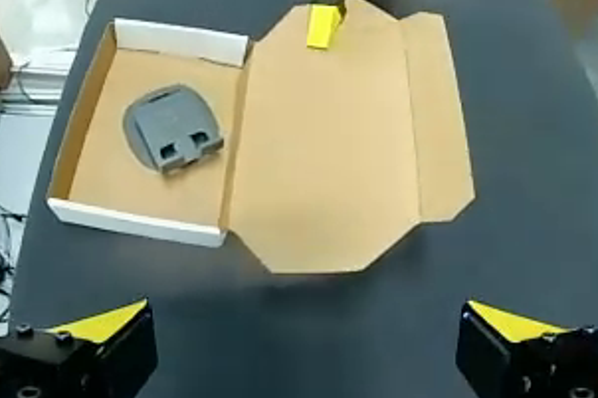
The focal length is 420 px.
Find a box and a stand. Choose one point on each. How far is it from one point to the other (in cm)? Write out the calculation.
Box: pixel (347, 135), depth ≈ 31.4 cm
Stand: pixel (175, 123), depth ≈ 35.5 cm
Difference across the image ≈ 14.9 cm
Depth difference = 35.5 - 31.4 = 4.1 cm
Total distance = √(difference across the image² + depth difference²) = √(14.9² + 4.1²) = 15.5 cm
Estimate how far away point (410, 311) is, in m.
0.333
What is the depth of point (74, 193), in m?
0.318
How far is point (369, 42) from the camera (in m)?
0.347
